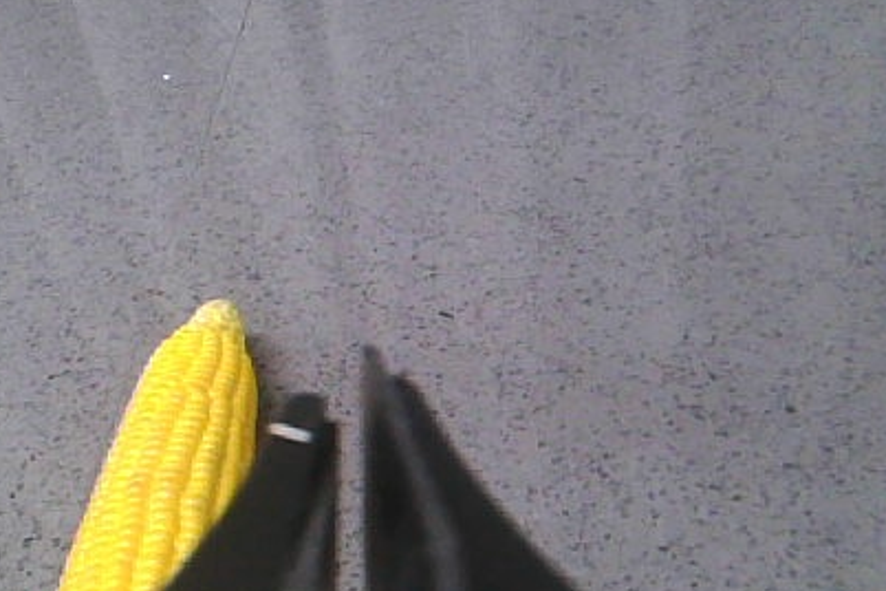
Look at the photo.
The corn: still ahead of the fingertips after they advance 30 centimetres in the direction they face? Return a boolean. -> false
Horizontal alignment with the corn requires moving which way, left or right? -> left
